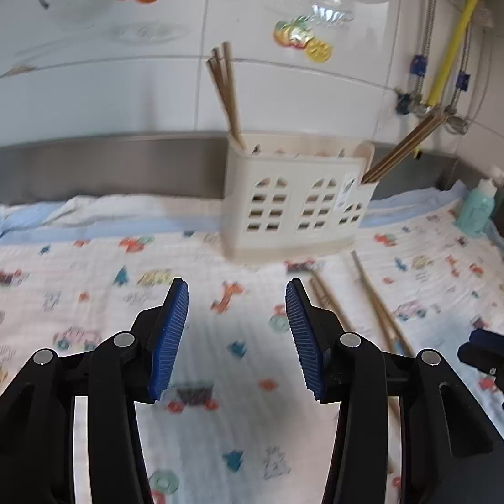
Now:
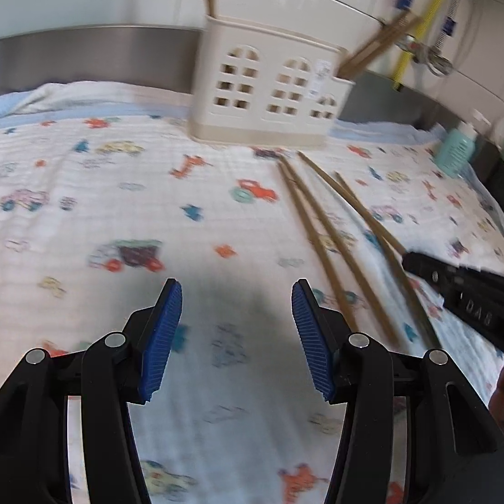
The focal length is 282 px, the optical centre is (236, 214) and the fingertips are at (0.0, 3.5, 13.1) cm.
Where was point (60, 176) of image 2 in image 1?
[108, 315]
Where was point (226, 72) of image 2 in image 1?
[256, 202]
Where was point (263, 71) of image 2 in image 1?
[292, 195]
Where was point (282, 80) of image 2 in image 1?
[310, 200]
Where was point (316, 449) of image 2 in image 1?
out of view
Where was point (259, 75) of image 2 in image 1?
[288, 199]
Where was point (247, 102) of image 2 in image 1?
[278, 224]
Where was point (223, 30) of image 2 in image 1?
[251, 164]
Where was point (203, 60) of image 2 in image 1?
[233, 184]
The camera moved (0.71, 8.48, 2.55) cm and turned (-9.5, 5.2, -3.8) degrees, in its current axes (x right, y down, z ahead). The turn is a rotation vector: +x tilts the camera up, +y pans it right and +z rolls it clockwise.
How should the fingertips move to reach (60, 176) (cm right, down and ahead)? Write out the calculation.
Match in image 1: (108, 315)
Lens distortion: too large to triangulate
Estimated depth: about 22.6 cm
Right of the camera: about -16.5 cm
Down from the camera: about -3.6 cm
From the fingertips = (right, down, depth) - fingertips = (-16.5, -3.6, 22.6) - (0.0, 3.5, 13.1) = (-16.5, -7.1, 9.5) cm
Between the fingers? no
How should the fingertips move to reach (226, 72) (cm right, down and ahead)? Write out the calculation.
Match in image 1: (256, 202)
Lens distortion: too large to triangulate
Estimated depth: about 26.6 cm
Right of the camera: about -1.1 cm
Down from the camera: about -14.7 cm
From the fingertips = (right, down, depth) - fingertips = (-1.1, -14.7, 26.6) - (0.0, 3.5, 13.1) = (-1.1, -18.2, 13.5) cm
Between the fingers? no
